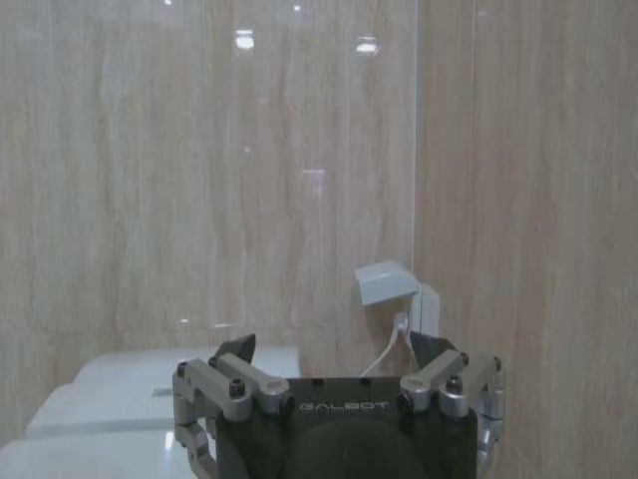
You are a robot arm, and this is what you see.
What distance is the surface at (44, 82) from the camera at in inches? 26.5 inches or so.
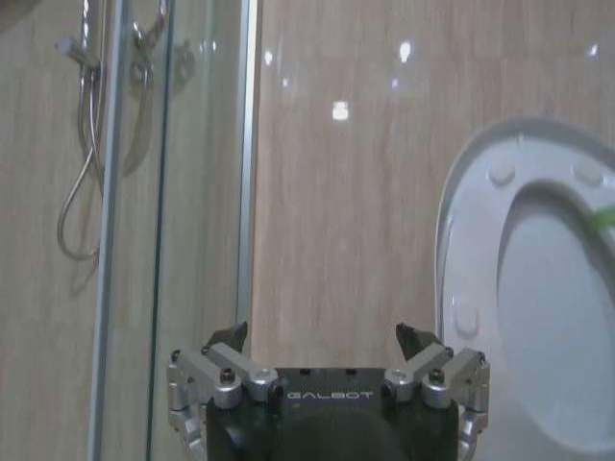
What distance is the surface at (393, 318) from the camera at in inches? 29.4 inches or so.
